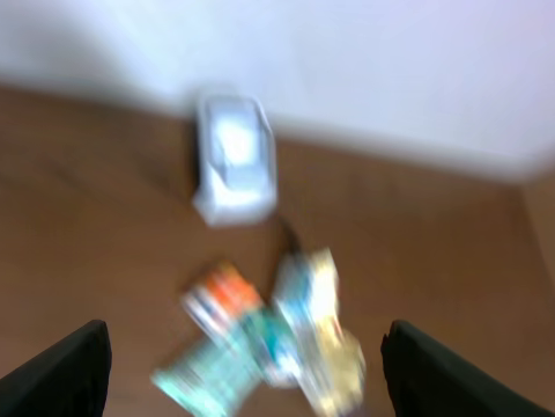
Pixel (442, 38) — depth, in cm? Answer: The depth is 45.4 cm.
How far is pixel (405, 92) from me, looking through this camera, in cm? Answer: It's roughly 55.9 cm from the lens.
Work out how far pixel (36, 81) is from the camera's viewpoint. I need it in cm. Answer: Close to 39.0 cm.
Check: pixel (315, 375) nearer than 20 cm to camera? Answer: No.
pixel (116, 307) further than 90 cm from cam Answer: No.
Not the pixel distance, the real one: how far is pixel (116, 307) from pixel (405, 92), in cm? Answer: 47.9 cm
